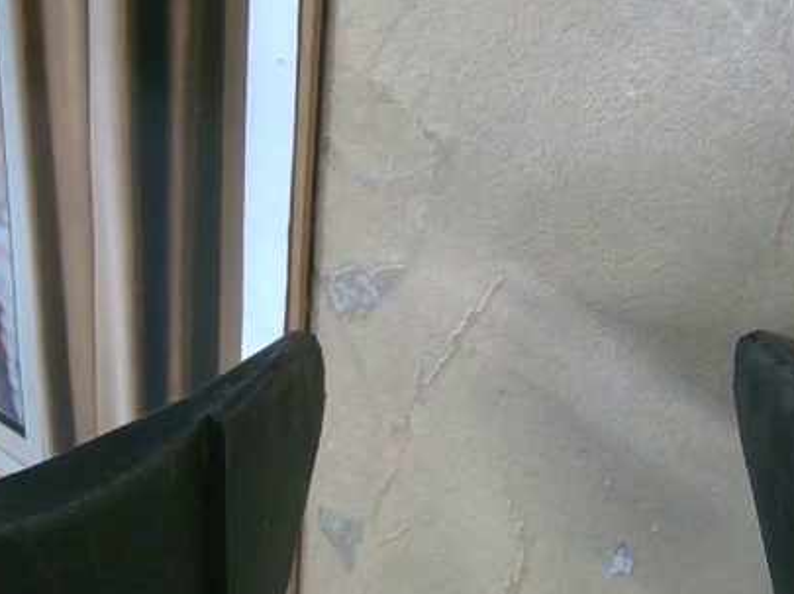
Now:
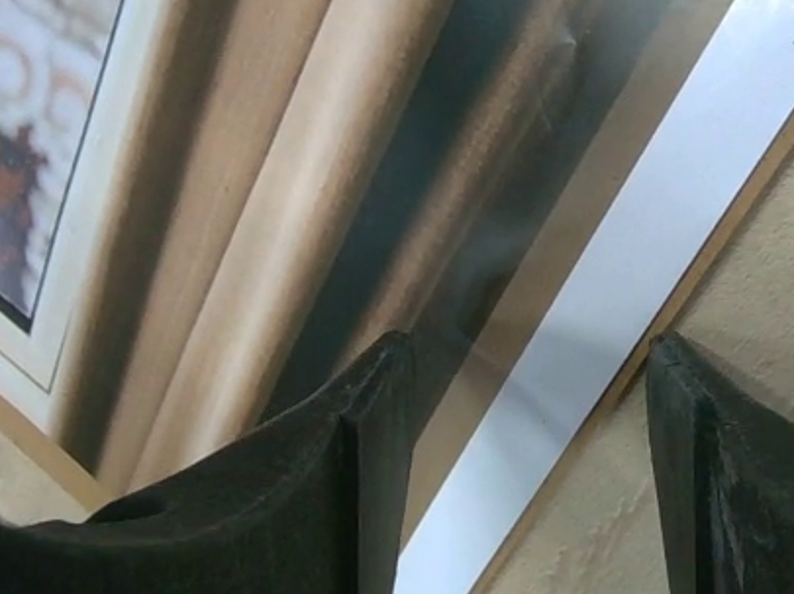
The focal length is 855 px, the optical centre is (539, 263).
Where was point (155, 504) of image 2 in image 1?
on the gripper
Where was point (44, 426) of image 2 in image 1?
hidden
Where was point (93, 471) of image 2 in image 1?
hidden
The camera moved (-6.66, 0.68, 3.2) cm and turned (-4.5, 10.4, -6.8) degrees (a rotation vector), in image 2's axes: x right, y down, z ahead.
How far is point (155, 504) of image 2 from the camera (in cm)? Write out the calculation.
Same point in image 1: it moves with the camera, so can't triangulate
Estimated depth ~ 7.5 cm
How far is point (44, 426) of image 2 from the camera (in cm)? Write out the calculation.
Same point in image 1: hidden, so can't triangulate
Estimated depth ~ 22.9 cm
